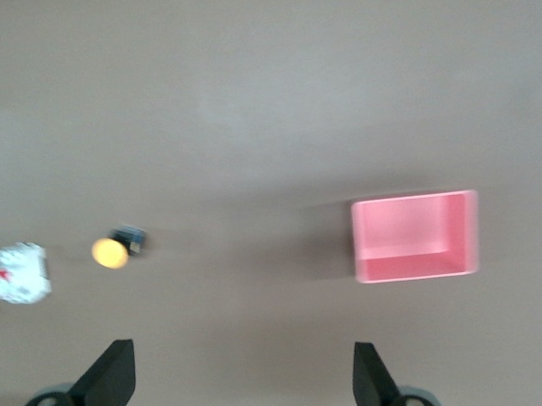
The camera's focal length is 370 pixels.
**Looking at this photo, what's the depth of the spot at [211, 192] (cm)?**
54.5

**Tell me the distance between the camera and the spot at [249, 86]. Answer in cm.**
51.9

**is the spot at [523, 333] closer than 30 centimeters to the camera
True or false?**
false

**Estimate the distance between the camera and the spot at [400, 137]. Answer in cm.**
51.9

